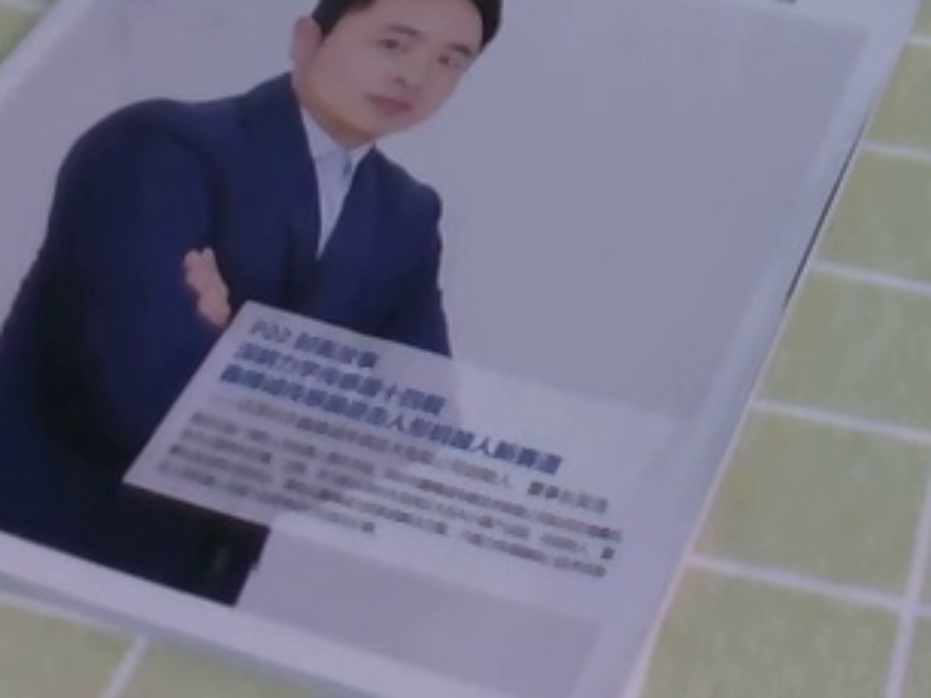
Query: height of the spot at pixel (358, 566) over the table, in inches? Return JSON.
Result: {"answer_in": 0.0}
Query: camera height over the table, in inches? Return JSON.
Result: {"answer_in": 13.4}
